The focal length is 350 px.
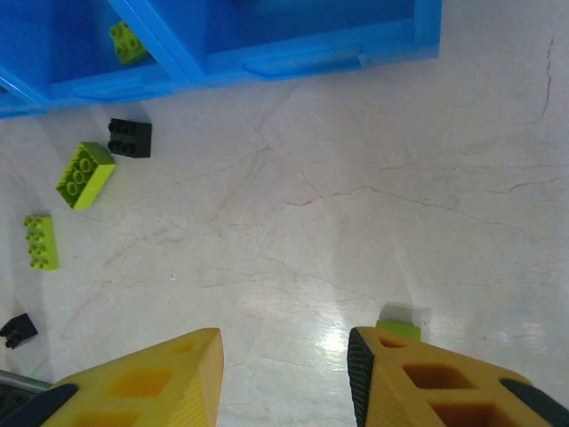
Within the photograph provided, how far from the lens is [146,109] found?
1.044ft

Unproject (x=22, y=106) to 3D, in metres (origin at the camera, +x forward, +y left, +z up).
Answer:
(0.295, 0.220, 0.093)

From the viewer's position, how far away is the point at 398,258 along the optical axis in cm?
25.6

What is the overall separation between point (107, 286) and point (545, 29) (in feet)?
1.41

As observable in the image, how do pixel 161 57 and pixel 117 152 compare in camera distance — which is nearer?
pixel 161 57

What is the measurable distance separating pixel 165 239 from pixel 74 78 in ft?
0.53

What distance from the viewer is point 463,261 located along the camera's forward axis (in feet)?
0.79

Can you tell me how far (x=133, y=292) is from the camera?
366mm

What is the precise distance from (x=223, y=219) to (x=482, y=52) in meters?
0.22

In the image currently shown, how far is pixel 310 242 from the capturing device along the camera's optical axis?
28.0 cm

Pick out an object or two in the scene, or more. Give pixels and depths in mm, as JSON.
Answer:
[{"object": "green lego", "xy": [85, 174], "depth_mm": 336}]

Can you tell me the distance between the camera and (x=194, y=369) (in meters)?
0.07

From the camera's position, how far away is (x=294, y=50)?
0.20 meters

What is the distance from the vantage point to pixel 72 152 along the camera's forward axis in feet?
1.20

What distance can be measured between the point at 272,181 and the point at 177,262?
0.13 metres

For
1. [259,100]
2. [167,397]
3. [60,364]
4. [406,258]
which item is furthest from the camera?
[60,364]

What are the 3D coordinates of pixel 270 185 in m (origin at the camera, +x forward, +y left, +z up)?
(0.285, 0.008, 0.024)

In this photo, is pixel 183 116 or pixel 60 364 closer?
pixel 183 116
